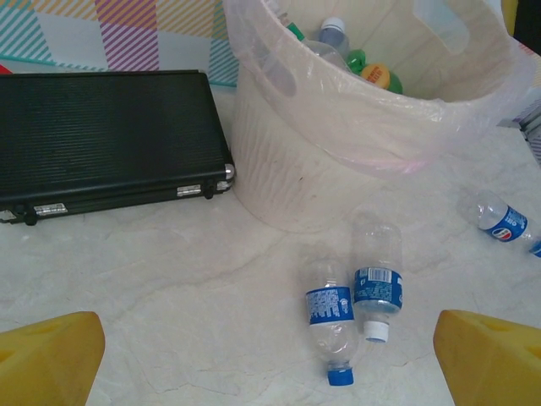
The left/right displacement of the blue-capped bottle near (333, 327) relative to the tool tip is 3.2 in right.
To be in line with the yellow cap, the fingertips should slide 4.5 in right.
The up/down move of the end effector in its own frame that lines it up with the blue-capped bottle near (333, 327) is 9.4 in down.
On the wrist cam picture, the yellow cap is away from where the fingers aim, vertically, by 1.7 in up.
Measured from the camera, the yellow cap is 13.3 in away.
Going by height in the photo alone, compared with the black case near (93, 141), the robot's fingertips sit lower.
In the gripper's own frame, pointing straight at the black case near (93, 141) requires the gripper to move down.
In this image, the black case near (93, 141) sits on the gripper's left.
